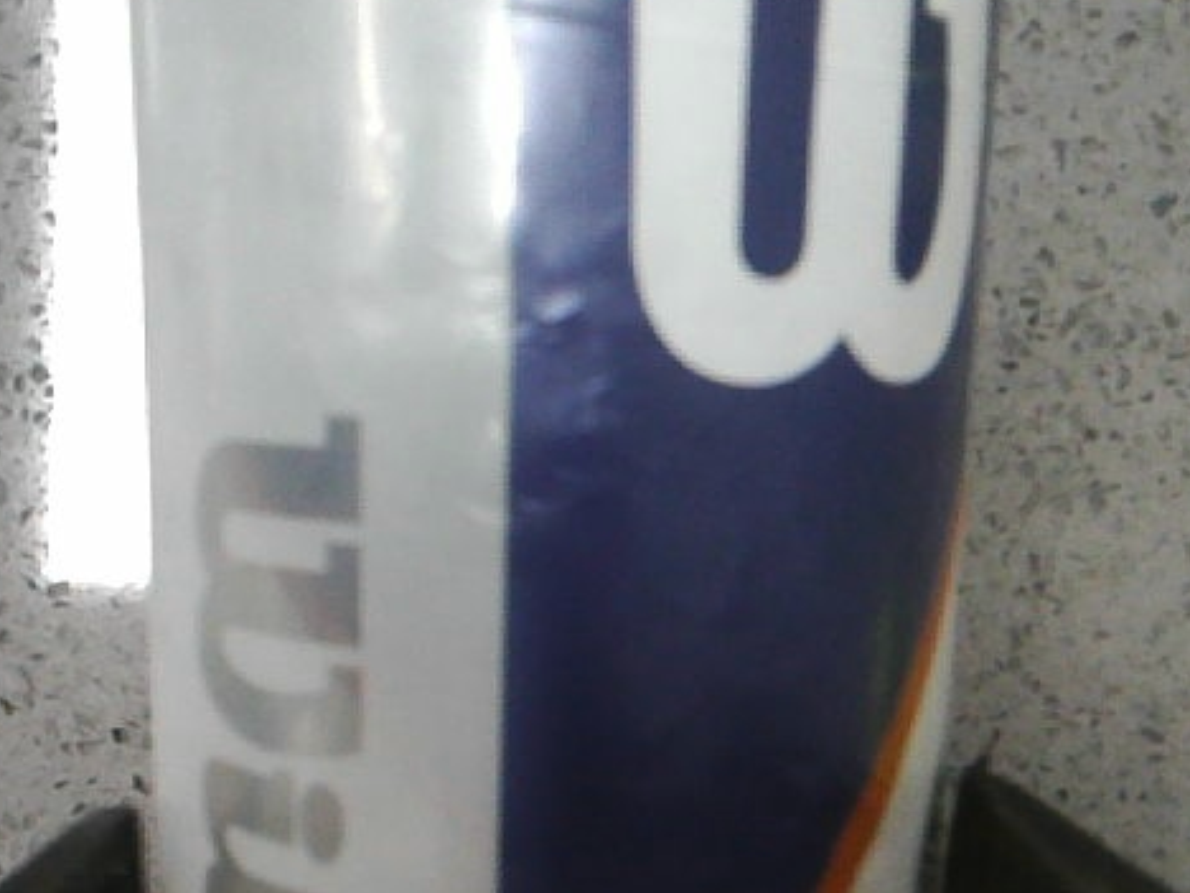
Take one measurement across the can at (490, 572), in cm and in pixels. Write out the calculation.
Actual size ≈ 6.3 cm
Edges: (156, 572), (949, 572)
Size in the image = 949 - 156 = 793 px
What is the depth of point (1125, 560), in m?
0.170
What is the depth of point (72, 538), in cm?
15.6
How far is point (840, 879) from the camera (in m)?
0.094
